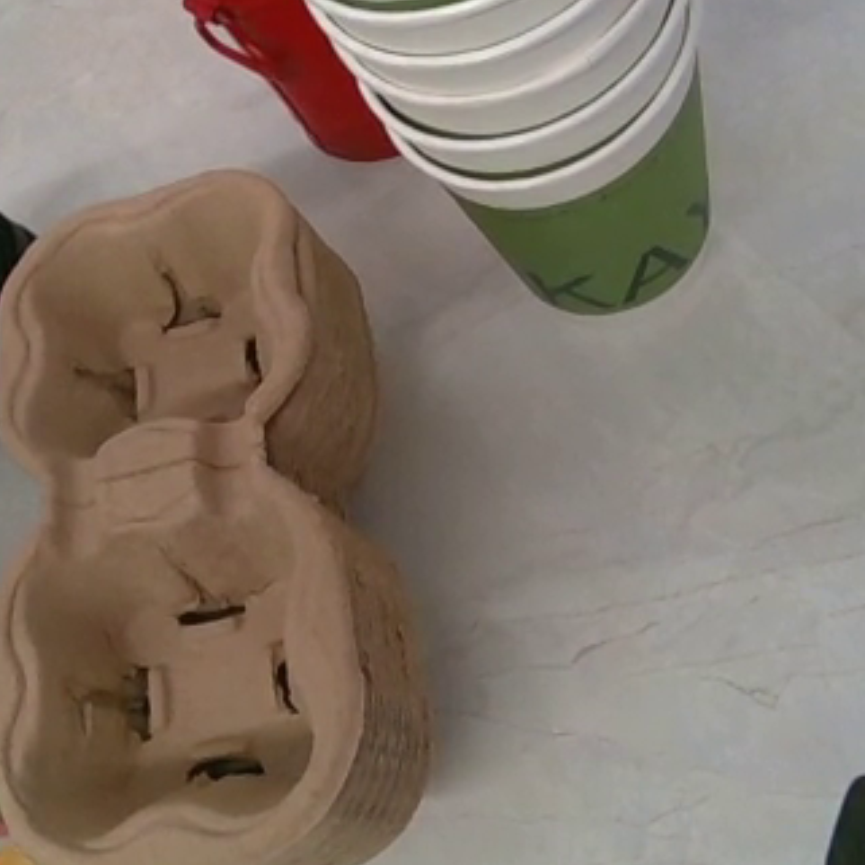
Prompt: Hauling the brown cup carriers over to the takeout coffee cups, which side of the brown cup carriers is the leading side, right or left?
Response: right

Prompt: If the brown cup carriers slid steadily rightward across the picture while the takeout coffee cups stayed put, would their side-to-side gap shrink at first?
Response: yes

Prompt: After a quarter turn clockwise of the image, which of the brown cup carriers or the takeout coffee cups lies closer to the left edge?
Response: the brown cup carriers

